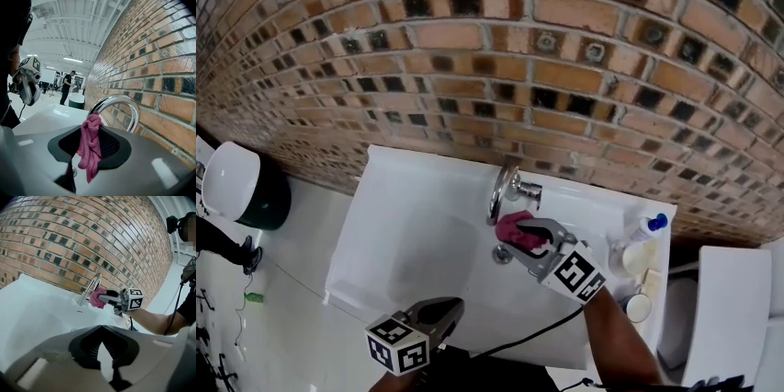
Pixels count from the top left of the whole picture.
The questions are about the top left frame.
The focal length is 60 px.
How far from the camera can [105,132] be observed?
8.1cm

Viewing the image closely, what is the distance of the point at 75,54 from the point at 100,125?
12.968 ft

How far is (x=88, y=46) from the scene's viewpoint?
1.938 metres

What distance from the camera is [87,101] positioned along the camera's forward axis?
1701mm

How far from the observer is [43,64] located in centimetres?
325.2

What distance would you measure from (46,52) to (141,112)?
503.5 centimetres

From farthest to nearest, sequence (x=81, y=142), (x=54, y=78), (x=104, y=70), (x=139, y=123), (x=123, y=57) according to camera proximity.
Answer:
(x=54, y=78)
(x=104, y=70)
(x=123, y=57)
(x=139, y=123)
(x=81, y=142)

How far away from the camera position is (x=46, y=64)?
329.3 cm

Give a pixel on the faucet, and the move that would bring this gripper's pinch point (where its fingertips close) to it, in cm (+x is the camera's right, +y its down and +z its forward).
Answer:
[118,99], offset (6.4, -4.9, 1.5)

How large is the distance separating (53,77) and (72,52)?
1861 mm

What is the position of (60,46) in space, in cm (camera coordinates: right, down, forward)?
(-188.9, -272.2, 203.4)

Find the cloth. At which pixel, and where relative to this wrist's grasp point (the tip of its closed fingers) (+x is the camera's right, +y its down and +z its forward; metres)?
(90, 147), offset (0.010, 0.040, -0.018)

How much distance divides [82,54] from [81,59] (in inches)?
20.57

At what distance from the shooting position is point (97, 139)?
9.6cm

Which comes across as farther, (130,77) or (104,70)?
(104,70)

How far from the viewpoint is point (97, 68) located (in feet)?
4.431

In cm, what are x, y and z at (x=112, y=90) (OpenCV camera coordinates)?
(11.5, -6.1, 47.2)

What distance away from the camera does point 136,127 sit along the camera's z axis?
0.465 feet

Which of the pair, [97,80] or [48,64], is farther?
[48,64]
